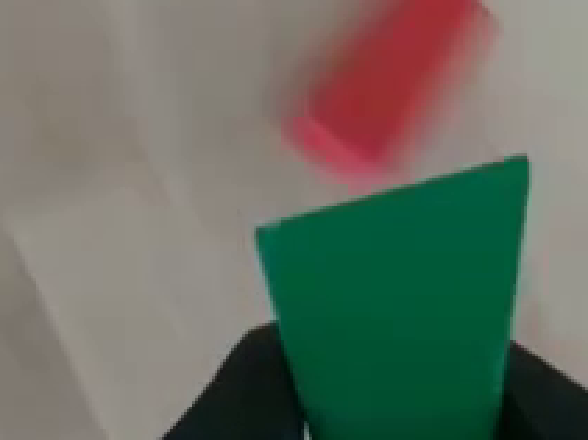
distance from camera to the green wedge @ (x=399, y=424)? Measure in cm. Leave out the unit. 8.4
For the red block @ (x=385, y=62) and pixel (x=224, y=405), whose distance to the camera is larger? red block @ (x=385, y=62)
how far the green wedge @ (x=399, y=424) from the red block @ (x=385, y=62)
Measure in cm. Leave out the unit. 18.4
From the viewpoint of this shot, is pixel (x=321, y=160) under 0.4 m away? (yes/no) yes
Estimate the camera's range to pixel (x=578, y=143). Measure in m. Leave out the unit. 0.275
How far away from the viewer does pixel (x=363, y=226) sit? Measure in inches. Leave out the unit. 3.6
